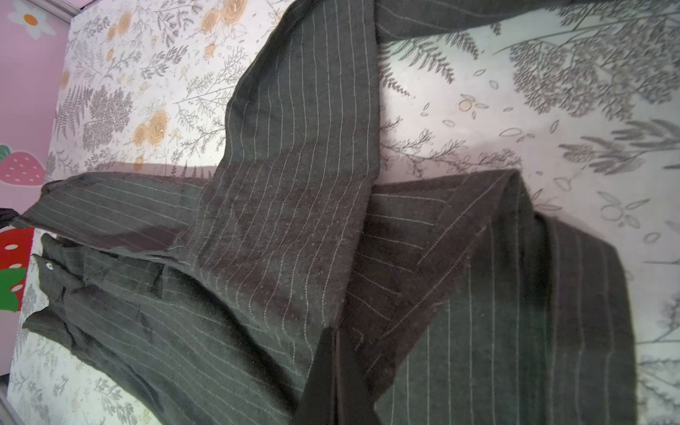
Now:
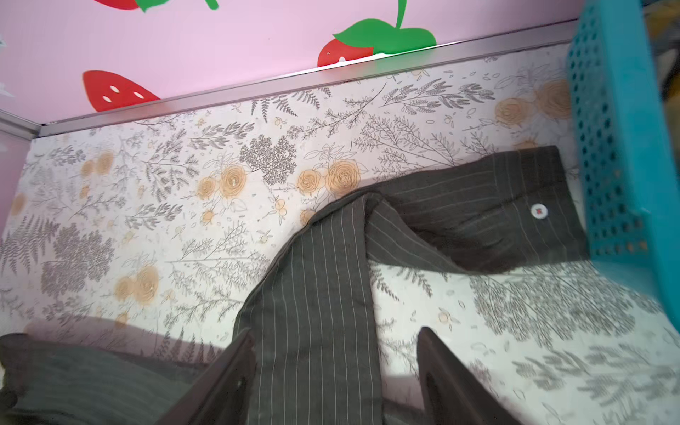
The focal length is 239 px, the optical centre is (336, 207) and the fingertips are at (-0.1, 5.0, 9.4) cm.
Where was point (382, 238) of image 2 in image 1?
[396, 3]
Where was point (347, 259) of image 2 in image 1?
[351, 34]
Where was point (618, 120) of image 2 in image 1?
out of view
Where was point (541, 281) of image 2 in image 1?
[630, 28]
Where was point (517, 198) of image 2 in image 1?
out of view
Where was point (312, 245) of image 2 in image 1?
[313, 29]
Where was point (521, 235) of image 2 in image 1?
out of view
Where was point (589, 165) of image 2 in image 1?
out of view
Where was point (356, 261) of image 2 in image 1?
[362, 35]
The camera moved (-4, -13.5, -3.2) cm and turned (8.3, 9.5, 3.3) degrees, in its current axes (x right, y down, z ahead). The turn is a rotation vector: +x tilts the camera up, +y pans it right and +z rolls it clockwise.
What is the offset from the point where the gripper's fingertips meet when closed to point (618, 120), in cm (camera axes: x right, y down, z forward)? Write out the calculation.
In image 1: out of view, so can't triangulate
Estimated depth ≈ 13.7 cm
Right of the camera ≈ 16.3 cm
Down from the camera ≈ -4.7 cm
From the fingertips = (right, down, depth) - fingertips = (16.3, -4.7, 13.7) - (-0.1, 5.0, 9.4) = (16.4, -9.7, 4.3) cm
Between the fingers? no
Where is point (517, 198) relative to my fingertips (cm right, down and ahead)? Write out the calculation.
In image 1: out of view, so can't triangulate
Estimated depth ≈ 20.9 cm
Right of the camera = (x - centre x) · depth / focal length = (517 - 336) · 20.9 / 239 = 15.8 cm
Down from the camera = (y - centre y) · depth / focal length = (198 - 207) · 20.9 / 239 = -0.8 cm
From the fingertips = (right, down, depth) - fingertips = (15.8, -0.8, 20.9) - (-0.1, 5.0, 9.4) = (15.9, -5.8, 11.5) cm
Between the fingers? no
